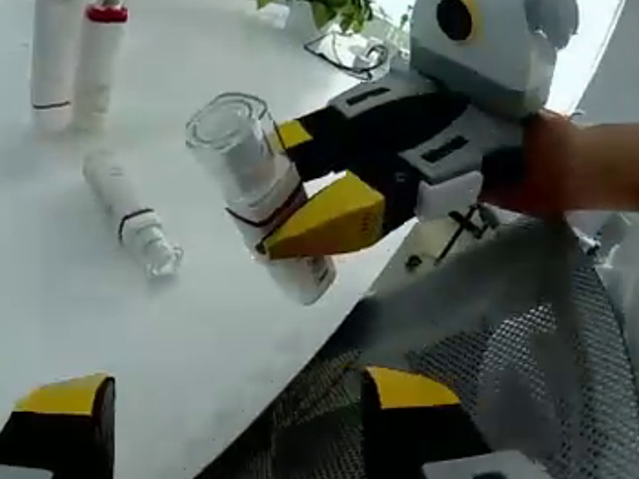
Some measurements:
Q: Give me the depth of the red-capped bottle at (101, 55). (in cm)
A: The red-capped bottle at (101, 55) is at a depth of 28.7 cm.
Q: Tell me how far into the scene the point at (517, 257) sits, measured from the camera. (in cm)
A: From the viewpoint of this photo, the point at (517, 257) is 24.6 cm away.
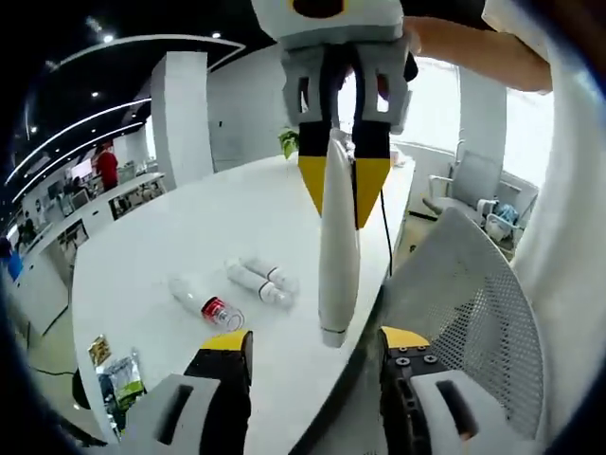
Q: Give me the depth of the white tube at (338, 245). (in cm)
A: The white tube at (338, 245) is at a depth of 12.1 cm.
Q: Tell me how far into the scene the white worktop at (189, 237) sits, measured from the camera. (in cm)
A: From the viewpoint of this photo, the white worktop at (189, 237) is 47.5 cm away.
